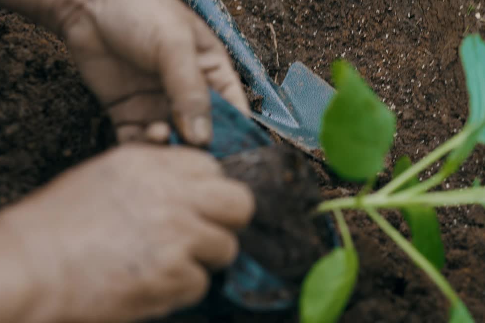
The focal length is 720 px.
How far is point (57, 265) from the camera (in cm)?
34.8
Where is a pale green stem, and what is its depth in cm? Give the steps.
Location: (416, 256)
Opposite edges: (369, 209), (459, 300)
Size in the image = √((459 - 369)² + (300 - 209)²) = 128 px
Real size ≈ 7.4 cm
Depth = focal length · real size / size in the image = 720 · 7.4 / 128 = 41.6 cm
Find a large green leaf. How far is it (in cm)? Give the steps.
Location: (355, 126)
Opposite edges: (345, 61), (362, 179)
Size in the image = √((362 - 345)² + (179 - 61)²) = 119 px
Real size ≈ 6.4 cm
Depth = focal length · real size / size in the image = 720 · 6.4 / 119 = 38.7 cm
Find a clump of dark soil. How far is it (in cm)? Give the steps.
Location: (281, 210)
Opposite edges: (265, 148), (299, 282)
Size in the image = √((299 - 265)² + (282 - 148)²) = 138 px
Real size ≈ 7.7 cm
Depth = focal length · real size / size in the image = 720 · 7.7 / 138 = 40.2 cm
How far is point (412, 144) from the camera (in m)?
0.582
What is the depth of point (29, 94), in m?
0.493
